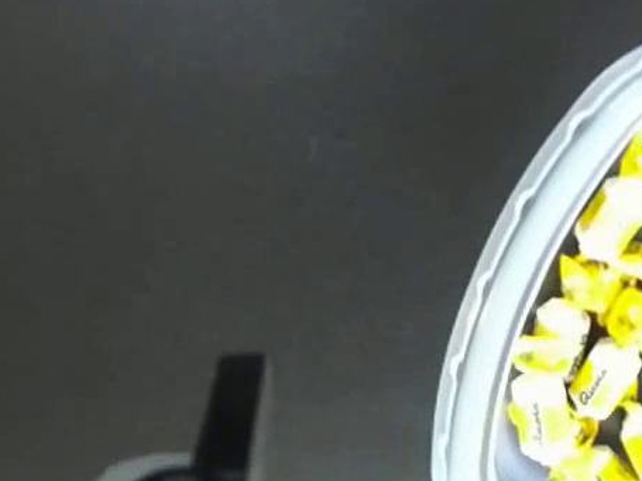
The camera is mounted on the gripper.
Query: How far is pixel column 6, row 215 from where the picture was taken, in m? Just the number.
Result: 0.333
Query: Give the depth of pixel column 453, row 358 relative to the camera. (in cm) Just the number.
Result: 26.7
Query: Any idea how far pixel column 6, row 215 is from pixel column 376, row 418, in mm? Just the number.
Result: 134
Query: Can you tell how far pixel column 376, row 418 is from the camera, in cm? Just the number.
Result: 33.2
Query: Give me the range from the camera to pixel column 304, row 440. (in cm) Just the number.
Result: 33.7
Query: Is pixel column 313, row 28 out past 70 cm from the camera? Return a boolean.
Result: false
